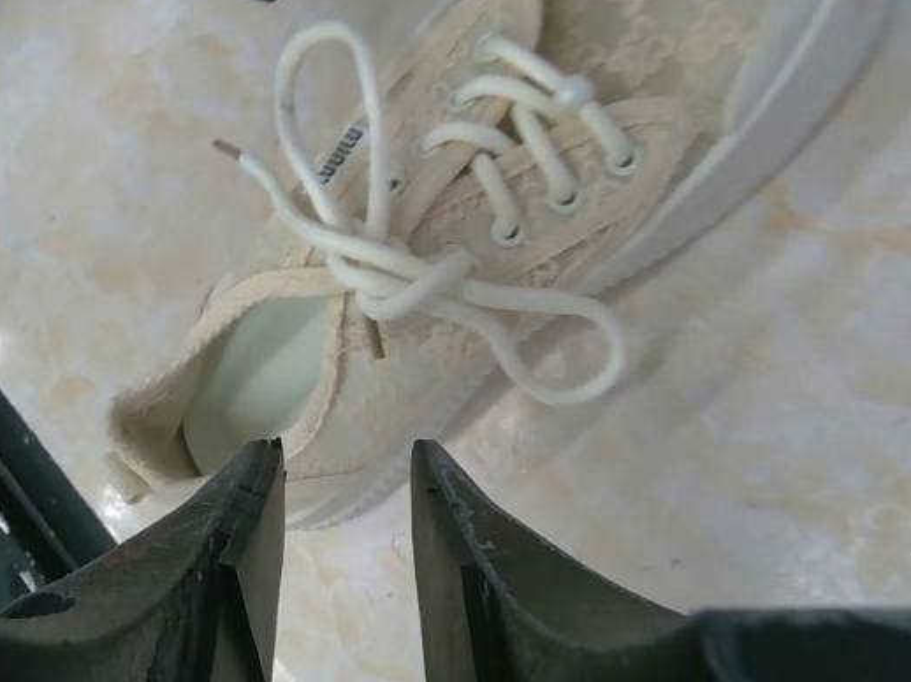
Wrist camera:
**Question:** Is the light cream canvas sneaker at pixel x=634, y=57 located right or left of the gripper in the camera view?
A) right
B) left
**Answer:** A

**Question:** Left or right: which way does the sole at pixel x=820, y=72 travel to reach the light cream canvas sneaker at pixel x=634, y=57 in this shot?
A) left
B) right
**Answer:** A

